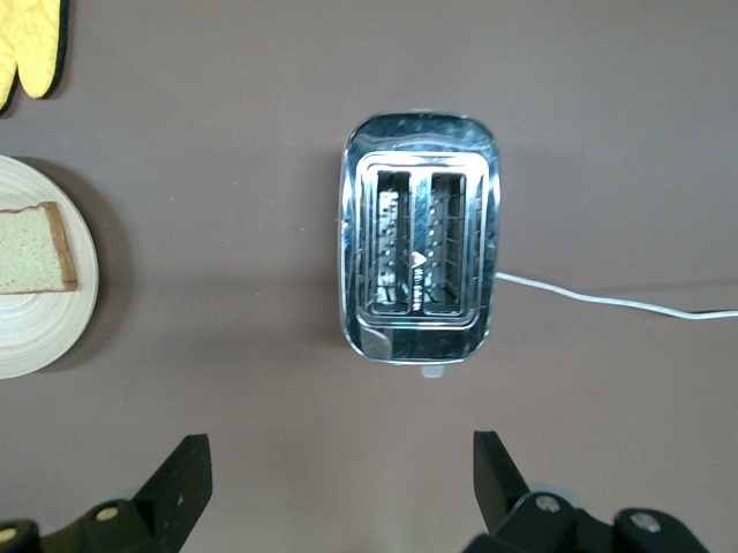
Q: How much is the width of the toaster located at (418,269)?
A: It's about 6.1in across.
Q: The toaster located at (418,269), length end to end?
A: It's 9.6in long.
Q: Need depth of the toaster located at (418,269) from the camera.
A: Close to 18.2in.
